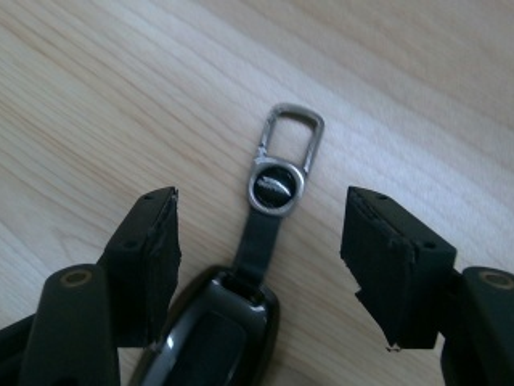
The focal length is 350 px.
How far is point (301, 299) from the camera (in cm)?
13.3
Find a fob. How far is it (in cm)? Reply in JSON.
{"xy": [212, 349], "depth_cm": 11.7}
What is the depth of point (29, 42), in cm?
15.0
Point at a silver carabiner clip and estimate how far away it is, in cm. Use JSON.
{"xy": [277, 177], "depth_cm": 13.0}
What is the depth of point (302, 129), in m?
0.138
